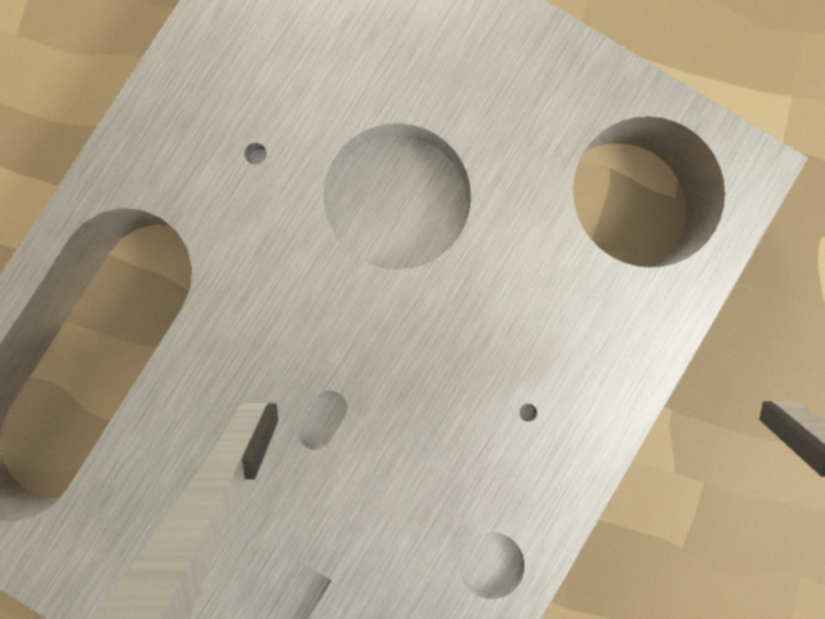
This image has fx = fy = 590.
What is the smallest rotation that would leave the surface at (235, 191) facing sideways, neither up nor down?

90°

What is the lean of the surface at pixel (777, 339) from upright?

90°

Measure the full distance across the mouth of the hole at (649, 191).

4 centimetres

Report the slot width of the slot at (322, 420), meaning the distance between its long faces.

1 centimetre

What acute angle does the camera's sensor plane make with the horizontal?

3°

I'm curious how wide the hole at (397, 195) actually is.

4 centimetres

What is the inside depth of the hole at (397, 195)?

1 centimetre

